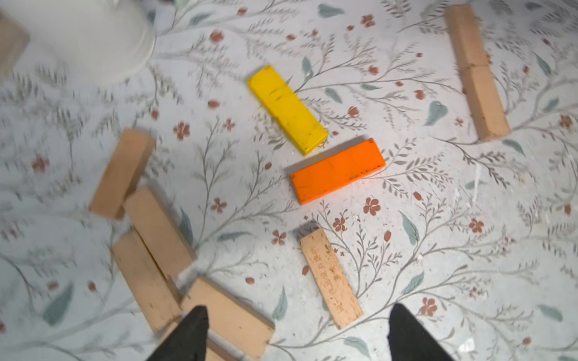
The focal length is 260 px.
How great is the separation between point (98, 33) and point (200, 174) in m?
0.13

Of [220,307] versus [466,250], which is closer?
[220,307]

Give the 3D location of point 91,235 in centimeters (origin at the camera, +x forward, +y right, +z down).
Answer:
(23.1, -17.2, 4.5)

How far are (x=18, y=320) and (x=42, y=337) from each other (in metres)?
0.02

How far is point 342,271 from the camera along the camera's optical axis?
0.22m

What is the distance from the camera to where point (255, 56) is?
27.1 centimetres

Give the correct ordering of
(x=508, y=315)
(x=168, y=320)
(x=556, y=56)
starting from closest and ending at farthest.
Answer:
1. (x=168, y=320)
2. (x=508, y=315)
3. (x=556, y=56)

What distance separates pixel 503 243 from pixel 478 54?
0.606 feet

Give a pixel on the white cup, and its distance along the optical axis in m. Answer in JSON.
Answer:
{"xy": [62, 16], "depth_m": 0.189}

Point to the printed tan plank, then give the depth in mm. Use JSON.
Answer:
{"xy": [331, 276], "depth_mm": 218}

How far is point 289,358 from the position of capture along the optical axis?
21.8 centimetres

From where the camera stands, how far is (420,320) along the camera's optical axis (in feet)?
0.74

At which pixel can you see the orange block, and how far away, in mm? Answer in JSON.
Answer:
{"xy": [337, 171], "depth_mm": 236}

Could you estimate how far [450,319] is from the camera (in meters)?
0.23

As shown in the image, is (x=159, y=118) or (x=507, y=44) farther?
(x=507, y=44)

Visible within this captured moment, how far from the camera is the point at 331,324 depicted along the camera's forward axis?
0.22m

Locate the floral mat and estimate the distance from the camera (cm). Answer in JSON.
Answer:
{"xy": [484, 221], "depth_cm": 24.4}

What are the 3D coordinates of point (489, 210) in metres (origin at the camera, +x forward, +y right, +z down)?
(0.246, 0.197, 0.027)

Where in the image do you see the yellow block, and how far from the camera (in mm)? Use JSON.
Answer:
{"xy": [287, 108], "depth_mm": 245}

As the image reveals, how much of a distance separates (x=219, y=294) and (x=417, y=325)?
170mm

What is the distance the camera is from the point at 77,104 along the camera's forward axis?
25.3cm

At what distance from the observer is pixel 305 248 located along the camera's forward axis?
0.729 ft
